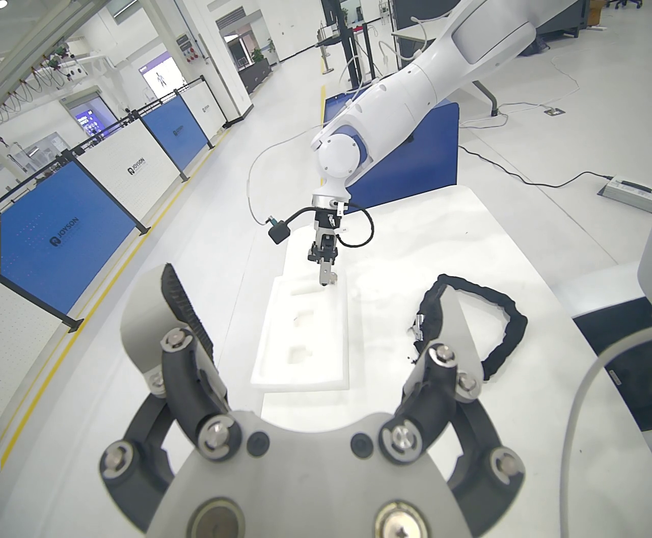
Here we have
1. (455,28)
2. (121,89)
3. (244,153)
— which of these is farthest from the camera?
(121,89)

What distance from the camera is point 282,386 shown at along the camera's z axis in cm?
48.1

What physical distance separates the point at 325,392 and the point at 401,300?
259 millimetres

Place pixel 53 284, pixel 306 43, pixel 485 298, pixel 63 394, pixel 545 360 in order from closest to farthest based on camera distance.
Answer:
1. pixel 545 360
2. pixel 485 298
3. pixel 63 394
4. pixel 53 284
5. pixel 306 43

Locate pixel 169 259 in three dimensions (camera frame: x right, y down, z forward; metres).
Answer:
(-1.449, -0.148, 2.448)

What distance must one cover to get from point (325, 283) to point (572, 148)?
2180 mm

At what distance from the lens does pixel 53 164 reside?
7.784 ft

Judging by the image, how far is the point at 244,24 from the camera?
5571 mm

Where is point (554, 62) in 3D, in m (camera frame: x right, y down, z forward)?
(2.793, -2.423, 2.433)

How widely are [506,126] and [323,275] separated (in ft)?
8.11

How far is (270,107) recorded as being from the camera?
17.972 ft

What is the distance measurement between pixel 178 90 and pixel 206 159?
4.743 feet

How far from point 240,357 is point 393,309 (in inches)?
42.33

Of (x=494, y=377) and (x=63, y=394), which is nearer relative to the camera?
(x=494, y=377)

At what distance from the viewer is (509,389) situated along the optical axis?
372 millimetres

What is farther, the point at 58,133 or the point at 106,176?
the point at 58,133

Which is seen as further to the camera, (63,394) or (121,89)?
(121,89)

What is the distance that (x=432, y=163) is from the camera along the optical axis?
0.76m

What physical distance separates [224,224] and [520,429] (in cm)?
260.6

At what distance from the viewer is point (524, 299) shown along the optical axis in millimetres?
454

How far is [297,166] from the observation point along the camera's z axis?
2.84 m

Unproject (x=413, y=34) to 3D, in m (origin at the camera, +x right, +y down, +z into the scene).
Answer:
(0.970, -2.294, 2.179)

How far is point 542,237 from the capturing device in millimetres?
1185
